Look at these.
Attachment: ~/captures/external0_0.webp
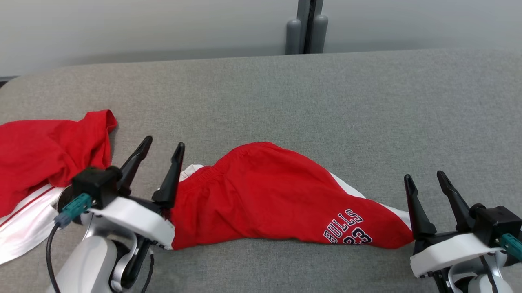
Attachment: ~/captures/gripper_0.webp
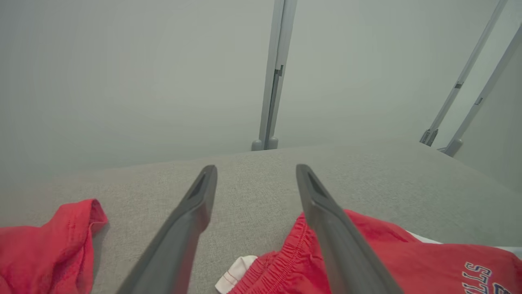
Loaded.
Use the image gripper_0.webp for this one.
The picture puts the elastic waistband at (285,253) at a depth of 190 millimetres.
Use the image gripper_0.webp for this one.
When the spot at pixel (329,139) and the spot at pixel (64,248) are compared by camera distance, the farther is the spot at pixel (329,139).
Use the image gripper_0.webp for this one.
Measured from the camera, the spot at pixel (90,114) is 516 millimetres away.
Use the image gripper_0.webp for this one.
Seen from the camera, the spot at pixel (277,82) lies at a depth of 675 millimetres.
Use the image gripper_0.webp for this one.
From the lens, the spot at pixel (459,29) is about 800 millimetres away.
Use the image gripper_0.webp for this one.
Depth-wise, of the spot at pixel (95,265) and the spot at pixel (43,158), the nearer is the spot at pixel (95,265).
